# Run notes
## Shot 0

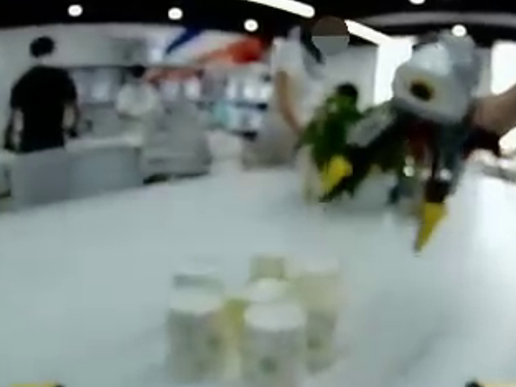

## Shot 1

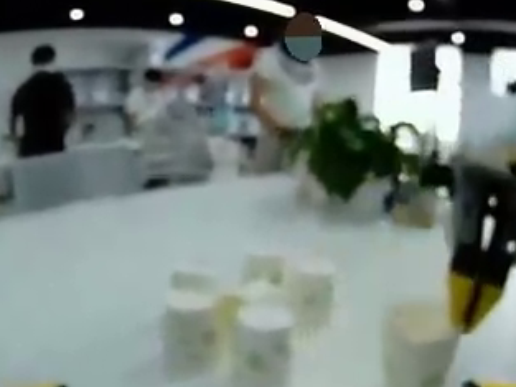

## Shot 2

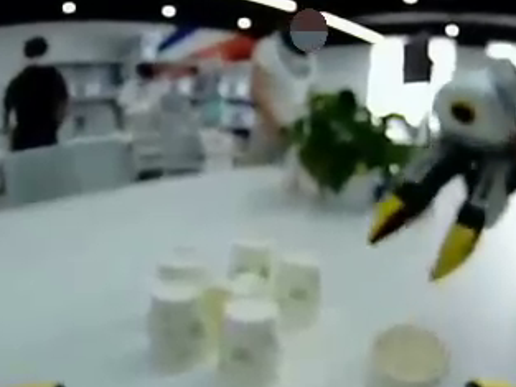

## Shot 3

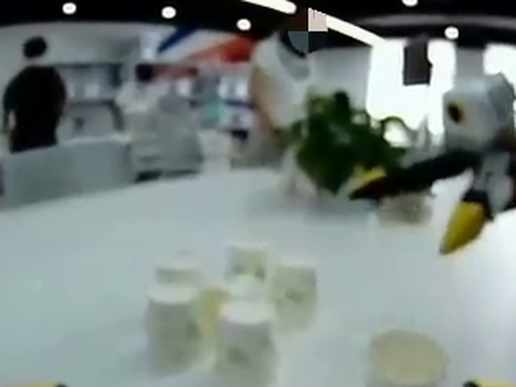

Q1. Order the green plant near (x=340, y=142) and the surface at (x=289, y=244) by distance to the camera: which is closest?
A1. Should be the surface at (x=289, y=244).

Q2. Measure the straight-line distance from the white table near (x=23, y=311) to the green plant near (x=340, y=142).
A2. I get 74.2 cm.

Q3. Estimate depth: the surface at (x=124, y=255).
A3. 60.7 cm.

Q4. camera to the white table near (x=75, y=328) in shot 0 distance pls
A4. Maybe 38.3 cm.

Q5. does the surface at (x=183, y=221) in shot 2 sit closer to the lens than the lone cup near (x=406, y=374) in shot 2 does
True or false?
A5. False.

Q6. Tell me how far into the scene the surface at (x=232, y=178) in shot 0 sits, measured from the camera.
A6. Roughly 131.4 cm from the viewpoint.

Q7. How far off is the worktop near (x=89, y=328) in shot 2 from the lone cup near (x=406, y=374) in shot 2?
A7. approx 36.7 cm

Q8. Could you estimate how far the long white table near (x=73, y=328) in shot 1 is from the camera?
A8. Around 39.0 cm.

